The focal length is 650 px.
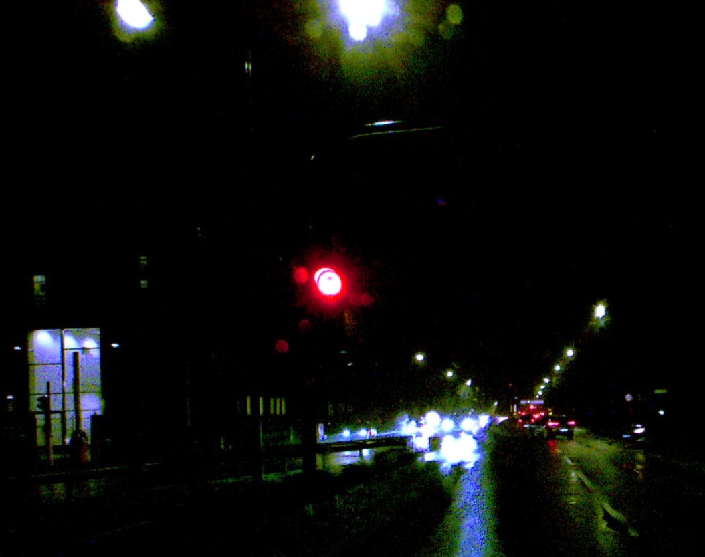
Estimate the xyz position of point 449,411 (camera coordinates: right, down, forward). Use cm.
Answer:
(600, 819, 4120)

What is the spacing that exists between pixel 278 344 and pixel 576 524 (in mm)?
59890

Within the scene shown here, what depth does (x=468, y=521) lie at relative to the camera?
894 centimetres

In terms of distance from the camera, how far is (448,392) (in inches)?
1631

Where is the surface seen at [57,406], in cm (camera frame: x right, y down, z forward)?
(-1240, 564, 3160)

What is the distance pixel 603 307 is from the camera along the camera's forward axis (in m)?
50.6

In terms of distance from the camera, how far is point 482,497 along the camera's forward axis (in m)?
11.6

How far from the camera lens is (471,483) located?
1384cm

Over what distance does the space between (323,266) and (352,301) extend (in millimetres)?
629

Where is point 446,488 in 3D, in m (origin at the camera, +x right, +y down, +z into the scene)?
(1.85, 4.26, 13.15)

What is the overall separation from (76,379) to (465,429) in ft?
69.7

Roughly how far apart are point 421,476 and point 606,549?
737 cm

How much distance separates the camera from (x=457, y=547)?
7.28 metres

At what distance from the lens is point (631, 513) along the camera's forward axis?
884cm

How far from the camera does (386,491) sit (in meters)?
11.2

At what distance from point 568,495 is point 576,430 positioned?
94.8 ft

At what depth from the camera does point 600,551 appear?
6507 millimetres

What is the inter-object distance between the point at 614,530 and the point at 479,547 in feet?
6.48
